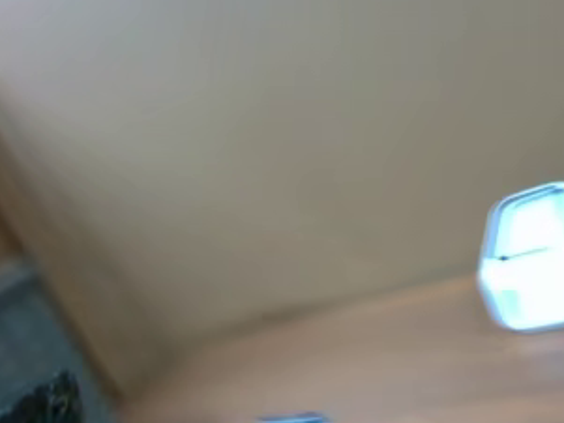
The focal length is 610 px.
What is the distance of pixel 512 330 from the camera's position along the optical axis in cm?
54.9

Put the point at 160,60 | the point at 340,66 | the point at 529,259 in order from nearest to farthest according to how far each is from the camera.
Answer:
1. the point at 529,259
2. the point at 340,66
3. the point at 160,60

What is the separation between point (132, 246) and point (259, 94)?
0.434 m

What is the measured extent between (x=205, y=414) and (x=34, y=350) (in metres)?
0.217

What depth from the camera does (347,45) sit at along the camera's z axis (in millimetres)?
678

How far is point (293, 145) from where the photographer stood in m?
0.790

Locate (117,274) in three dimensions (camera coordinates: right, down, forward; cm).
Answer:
(-28.9, 11.0, 115.5)

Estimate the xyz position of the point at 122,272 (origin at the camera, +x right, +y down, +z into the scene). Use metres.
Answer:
(-0.276, 0.106, 1.141)

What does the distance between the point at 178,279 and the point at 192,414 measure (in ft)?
0.913

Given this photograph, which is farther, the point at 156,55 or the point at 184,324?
the point at 184,324

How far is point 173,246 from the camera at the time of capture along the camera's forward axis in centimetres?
102.8

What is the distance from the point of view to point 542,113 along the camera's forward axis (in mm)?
583

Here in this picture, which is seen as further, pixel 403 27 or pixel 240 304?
pixel 240 304

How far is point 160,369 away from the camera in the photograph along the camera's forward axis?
3.588 ft

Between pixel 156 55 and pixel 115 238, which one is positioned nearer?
pixel 156 55

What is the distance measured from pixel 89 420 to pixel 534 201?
56.5cm

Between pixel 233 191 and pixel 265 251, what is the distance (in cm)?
10.0

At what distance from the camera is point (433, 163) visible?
683mm

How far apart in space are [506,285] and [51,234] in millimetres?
895

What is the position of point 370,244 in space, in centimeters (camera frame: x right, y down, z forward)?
(11.7, 4.2, 79.2)

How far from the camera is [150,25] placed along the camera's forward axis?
0.837 metres

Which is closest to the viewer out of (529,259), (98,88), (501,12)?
(529,259)

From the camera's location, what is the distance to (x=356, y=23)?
65.7 cm
